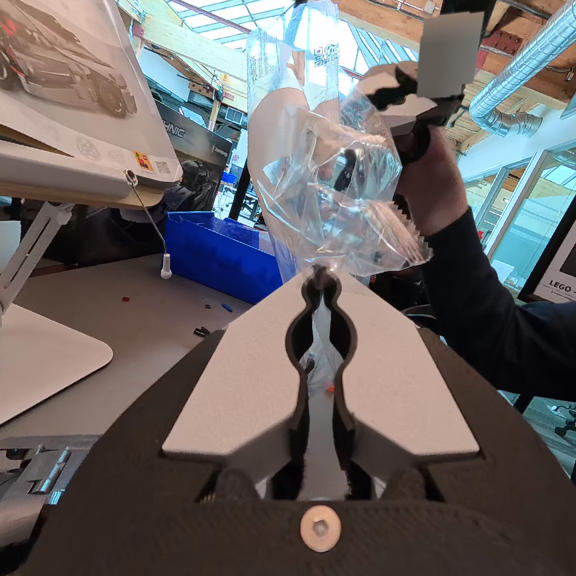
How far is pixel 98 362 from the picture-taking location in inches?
13.01

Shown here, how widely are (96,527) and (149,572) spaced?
15 mm

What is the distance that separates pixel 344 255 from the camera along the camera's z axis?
131 mm

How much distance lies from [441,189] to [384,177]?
0.266 metres

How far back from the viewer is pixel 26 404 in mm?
263

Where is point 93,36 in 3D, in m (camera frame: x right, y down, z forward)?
(-0.169, -0.224, 0.324)

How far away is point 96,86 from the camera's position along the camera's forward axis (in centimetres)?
30.4

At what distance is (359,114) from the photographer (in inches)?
5.59

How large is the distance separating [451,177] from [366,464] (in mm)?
362

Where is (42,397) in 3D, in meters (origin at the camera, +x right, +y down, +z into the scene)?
(-0.186, 0.085, 0.274)

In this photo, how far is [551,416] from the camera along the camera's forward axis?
259.6 centimetres

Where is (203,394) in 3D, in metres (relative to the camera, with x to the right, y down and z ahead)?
(-0.018, 0.025, 0.077)

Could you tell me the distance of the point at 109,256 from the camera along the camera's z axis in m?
0.578

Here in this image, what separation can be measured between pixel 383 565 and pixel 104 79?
0.392m

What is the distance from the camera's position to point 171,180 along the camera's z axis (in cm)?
34.5

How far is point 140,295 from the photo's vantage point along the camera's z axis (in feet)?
1.637
